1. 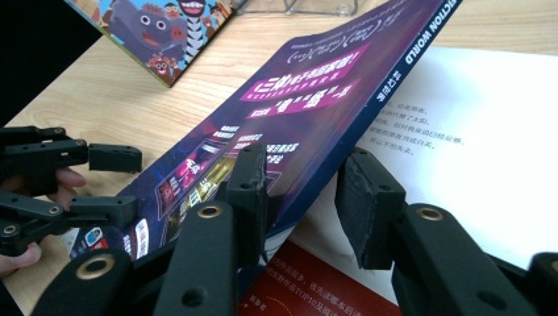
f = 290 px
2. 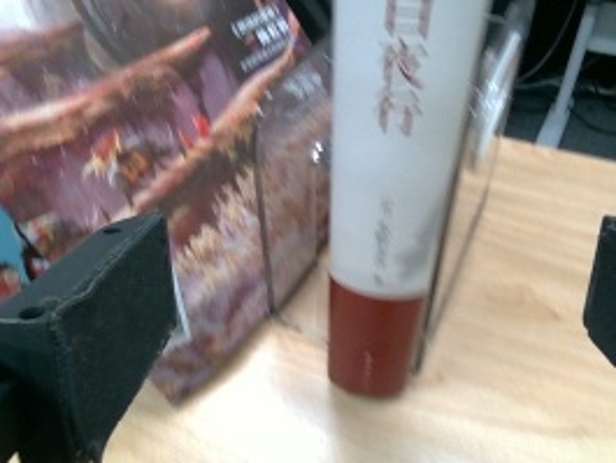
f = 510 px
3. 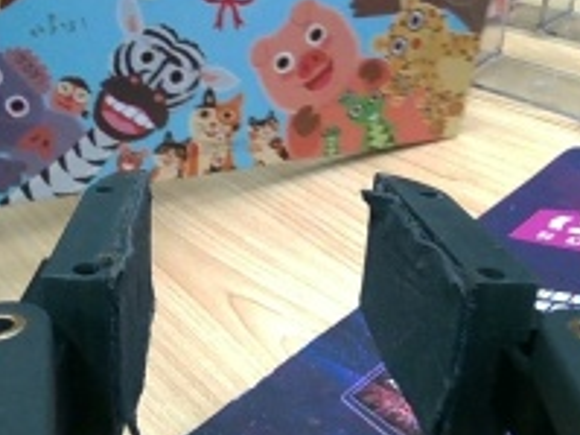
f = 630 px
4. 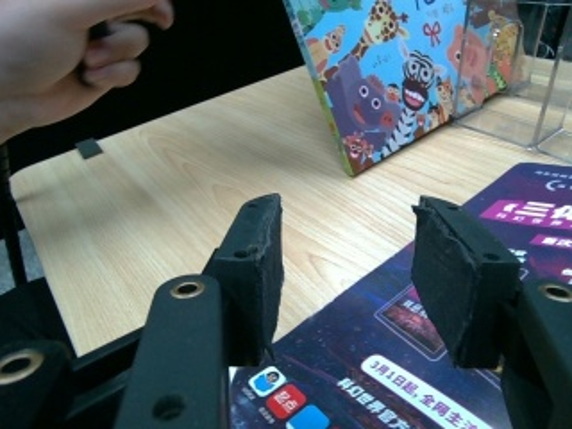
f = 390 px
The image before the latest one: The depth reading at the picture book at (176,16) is 26 centimeters.
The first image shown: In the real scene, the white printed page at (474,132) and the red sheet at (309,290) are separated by 10 centimeters, point to point.
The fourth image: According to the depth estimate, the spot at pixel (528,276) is 17 centimeters from the camera.
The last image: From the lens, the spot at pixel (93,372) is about 7 centimeters away.
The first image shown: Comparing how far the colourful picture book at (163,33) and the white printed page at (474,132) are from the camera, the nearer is the white printed page.
